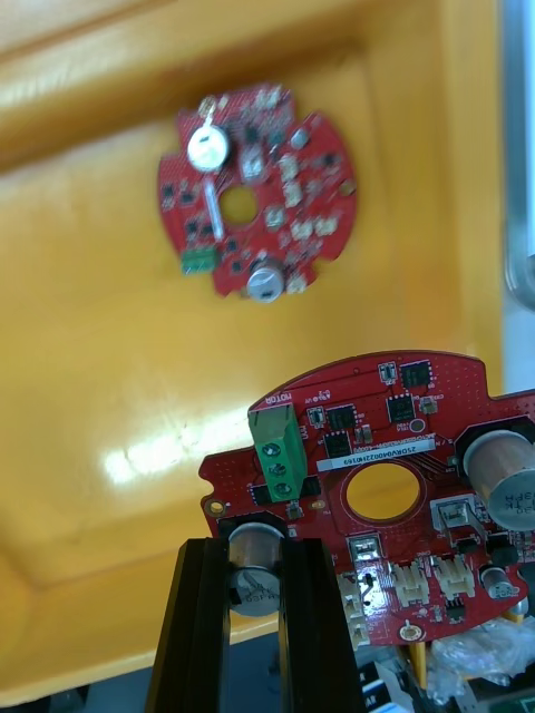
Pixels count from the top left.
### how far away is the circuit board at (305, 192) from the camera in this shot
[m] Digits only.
0.199

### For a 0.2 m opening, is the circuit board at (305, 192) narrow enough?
yep

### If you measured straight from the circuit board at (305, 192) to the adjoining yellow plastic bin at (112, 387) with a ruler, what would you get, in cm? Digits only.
15.0

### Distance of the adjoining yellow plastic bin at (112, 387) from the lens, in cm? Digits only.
25.0

